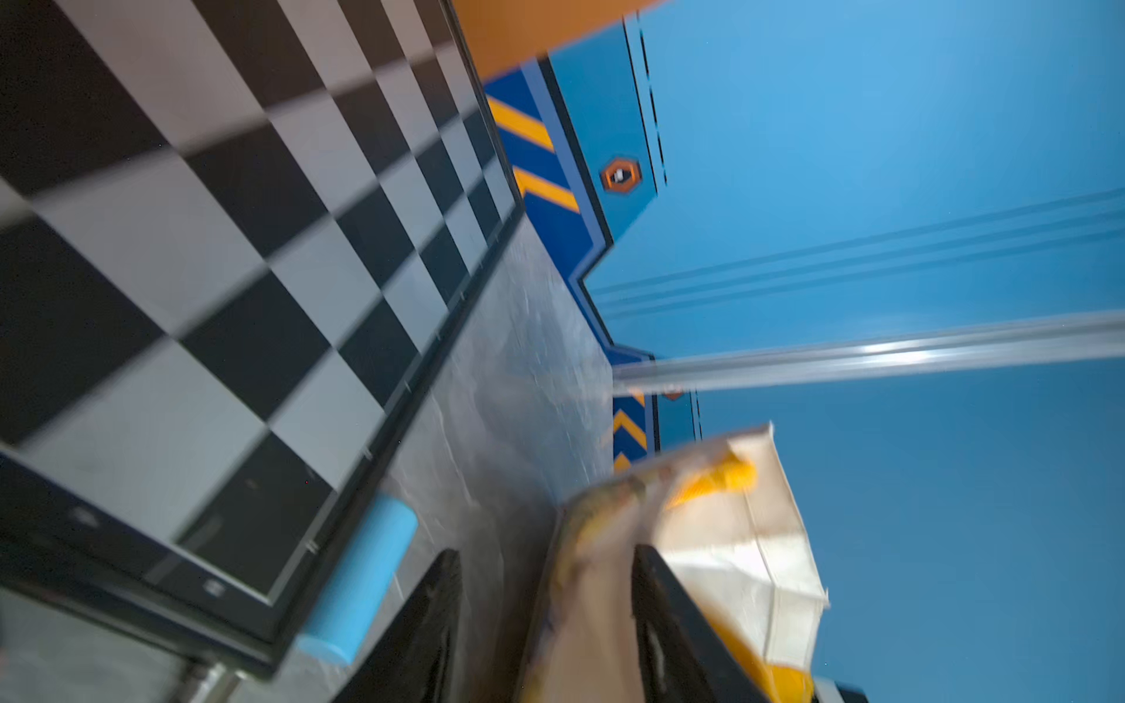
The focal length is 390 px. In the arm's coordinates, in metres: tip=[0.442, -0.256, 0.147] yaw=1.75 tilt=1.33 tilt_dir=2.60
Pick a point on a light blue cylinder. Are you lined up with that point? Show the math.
Light blue cylinder: pixel (330, 638)
Going straight down, the gripper lands at: (281, 551)
Error right in the picture ≈ 0.035 m
Error up in the picture ≈ -0.033 m
Picture right, in the arm's axes = (cos(yaw), sin(yaw)) = (cos(1.75), sin(1.75)) = (-0.178, 0.984)
Picture up, in the arm's axes = (-sin(yaw), cos(yaw)) = (-0.984, -0.178)
Move = error right × picture right + error up × picture up = 0.035 × (-0.178, 0.984) + (-0.033) × (-0.984, -0.178) = (0.026, 0.040) m
New position = tip + move = (0.442, -0.256) + (0.026, 0.040) = (0.468, -0.216) m
Length of the move = √(0.026² + 0.040²) = 0.048 m
Lined up (within 0.02 m)? 0.048 ≥ 0.02, so no
